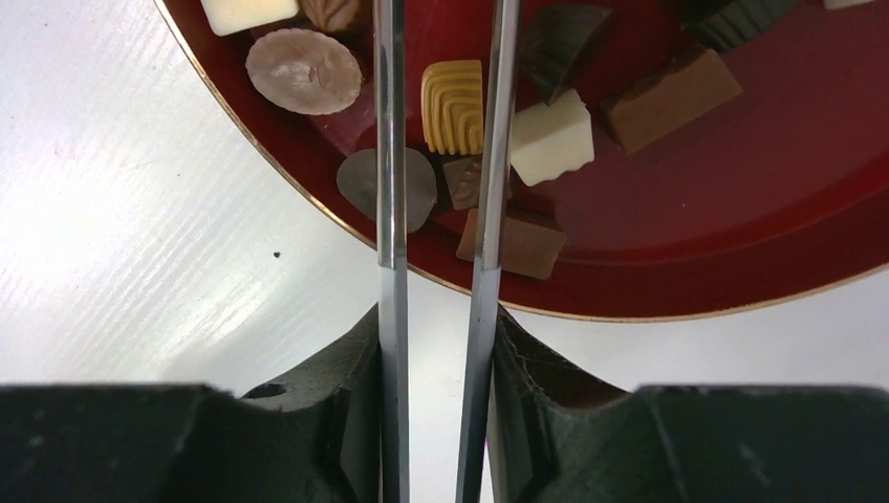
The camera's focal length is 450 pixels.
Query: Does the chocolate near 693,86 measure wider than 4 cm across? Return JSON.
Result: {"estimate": false}
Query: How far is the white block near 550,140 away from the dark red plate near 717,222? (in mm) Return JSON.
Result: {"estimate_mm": 84}
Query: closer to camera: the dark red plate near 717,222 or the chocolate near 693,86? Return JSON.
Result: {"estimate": "chocolate"}
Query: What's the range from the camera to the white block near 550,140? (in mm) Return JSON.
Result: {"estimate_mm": 136}
